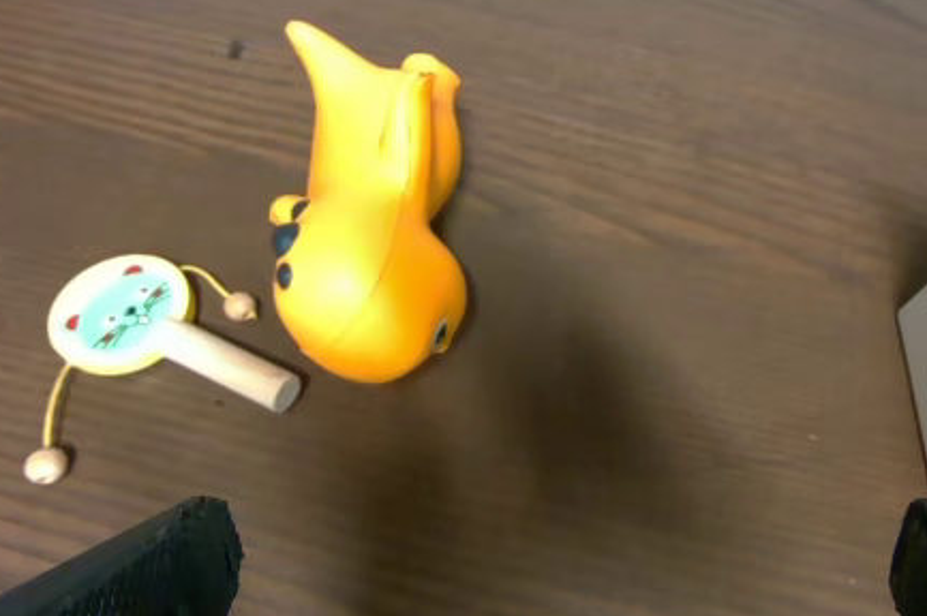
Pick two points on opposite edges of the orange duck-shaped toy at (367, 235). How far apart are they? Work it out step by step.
Actual size ≈ 12.6 cm
Endpoints: (362, 58), (372, 381)
Apparent size = √((372 - 362)² + (381 - 58)²) = 323 px
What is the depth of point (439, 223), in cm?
31.7
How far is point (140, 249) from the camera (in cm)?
28.9
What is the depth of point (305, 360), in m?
0.27
